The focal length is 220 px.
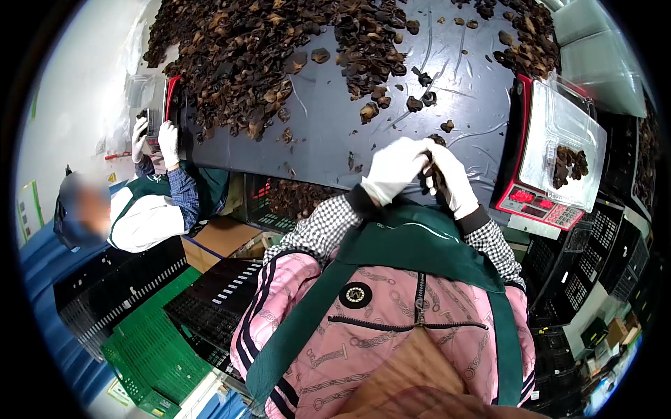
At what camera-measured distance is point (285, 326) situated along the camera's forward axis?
7.18 inches

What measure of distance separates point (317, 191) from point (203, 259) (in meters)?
1.133

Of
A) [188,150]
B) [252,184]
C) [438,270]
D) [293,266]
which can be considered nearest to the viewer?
[438,270]

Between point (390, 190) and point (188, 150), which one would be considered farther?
point (188, 150)

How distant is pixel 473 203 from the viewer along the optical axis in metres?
0.349

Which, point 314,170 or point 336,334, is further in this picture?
point 314,170

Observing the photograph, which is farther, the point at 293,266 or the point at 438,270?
the point at 293,266

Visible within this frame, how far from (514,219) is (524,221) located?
0.039 metres

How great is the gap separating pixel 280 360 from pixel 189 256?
173.4 cm

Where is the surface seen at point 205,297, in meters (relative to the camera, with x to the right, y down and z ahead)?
(-0.637, 0.427, 0.783)

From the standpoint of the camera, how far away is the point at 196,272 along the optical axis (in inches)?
53.17

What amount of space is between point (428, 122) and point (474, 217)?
229 mm

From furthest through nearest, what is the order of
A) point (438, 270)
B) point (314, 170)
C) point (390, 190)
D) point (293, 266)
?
point (314, 170) > point (390, 190) > point (293, 266) > point (438, 270)

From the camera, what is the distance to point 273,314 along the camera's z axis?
0.190 meters

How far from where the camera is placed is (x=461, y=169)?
0.362 metres

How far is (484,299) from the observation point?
0.645ft

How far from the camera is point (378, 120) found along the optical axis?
457 mm

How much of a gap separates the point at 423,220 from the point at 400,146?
14.9 centimetres

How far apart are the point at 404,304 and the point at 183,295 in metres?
1.109

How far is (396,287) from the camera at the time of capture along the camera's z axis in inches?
8.26

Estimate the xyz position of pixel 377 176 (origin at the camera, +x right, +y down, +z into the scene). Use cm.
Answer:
(6.4, -5.2, 38.1)

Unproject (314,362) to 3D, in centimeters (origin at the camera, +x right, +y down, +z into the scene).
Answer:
(-2.3, 13.1, 14.3)

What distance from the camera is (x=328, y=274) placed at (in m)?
0.237
